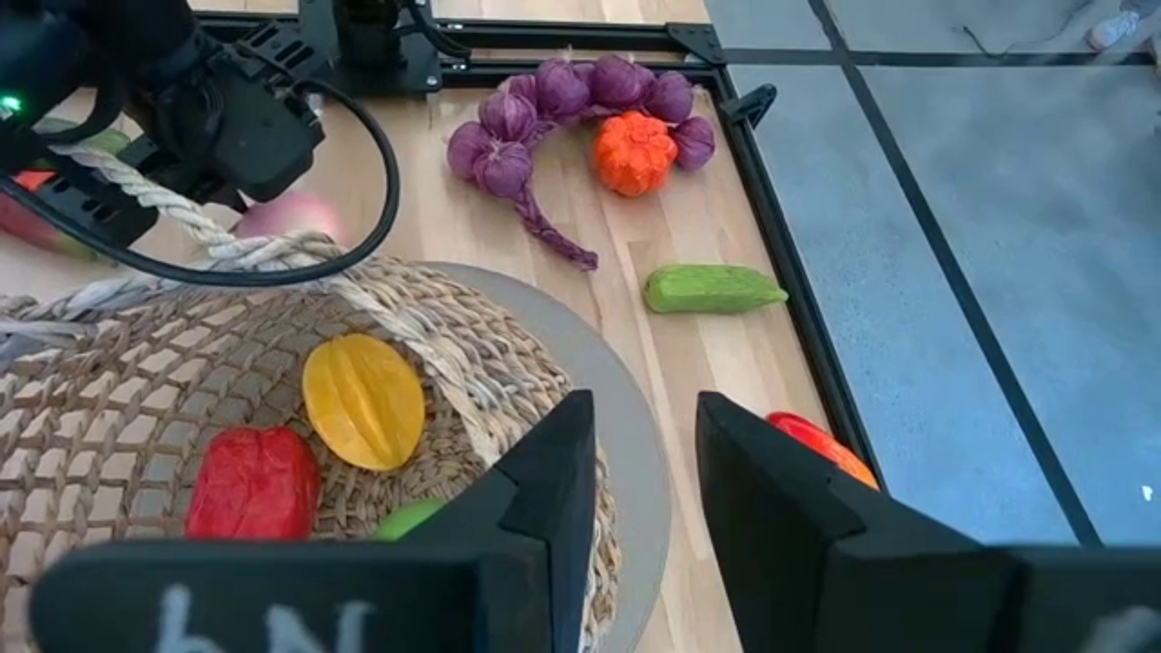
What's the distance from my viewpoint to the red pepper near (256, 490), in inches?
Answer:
It's about 13.5 inches away.
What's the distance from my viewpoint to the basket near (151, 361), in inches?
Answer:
It's about 15.0 inches away.
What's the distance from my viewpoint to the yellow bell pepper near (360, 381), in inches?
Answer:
It's about 15.1 inches away.
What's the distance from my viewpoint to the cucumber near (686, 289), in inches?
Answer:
It's about 20.3 inches away.
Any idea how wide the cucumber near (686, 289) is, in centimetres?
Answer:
Maybe 4.3 centimetres.
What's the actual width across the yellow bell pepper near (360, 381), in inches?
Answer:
About 2.9 inches.
